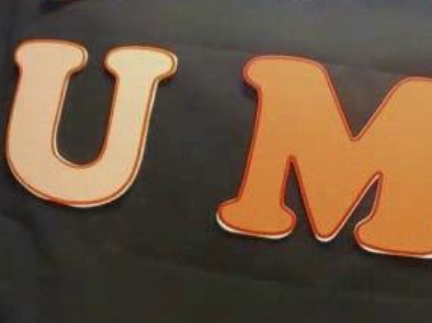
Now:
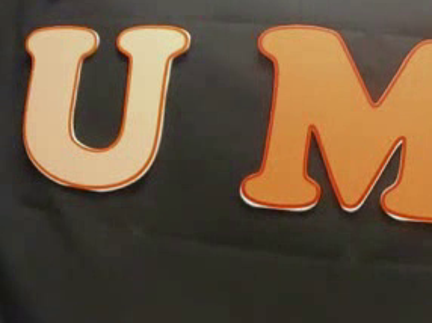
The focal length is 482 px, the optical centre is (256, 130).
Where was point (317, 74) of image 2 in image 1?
[300, 105]
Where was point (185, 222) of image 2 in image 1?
[160, 242]
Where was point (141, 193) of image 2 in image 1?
[119, 212]
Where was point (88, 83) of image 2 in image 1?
[73, 99]
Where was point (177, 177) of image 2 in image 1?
[155, 198]
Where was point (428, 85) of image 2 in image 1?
[407, 121]
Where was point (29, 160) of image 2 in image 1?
[10, 171]
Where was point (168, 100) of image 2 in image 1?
[151, 122]
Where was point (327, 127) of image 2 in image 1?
[306, 158]
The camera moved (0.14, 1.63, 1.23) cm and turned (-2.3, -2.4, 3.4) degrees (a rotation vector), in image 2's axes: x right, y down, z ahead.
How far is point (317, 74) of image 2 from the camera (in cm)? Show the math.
Match in image 1: (300, 105)
Lens distortion: too large to triangulate
Depth by eye: about 70.5 cm
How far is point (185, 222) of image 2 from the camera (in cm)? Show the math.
Match in image 1: (160, 242)
Lens distortion: too large to triangulate
Depth by eye: about 70.4 cm
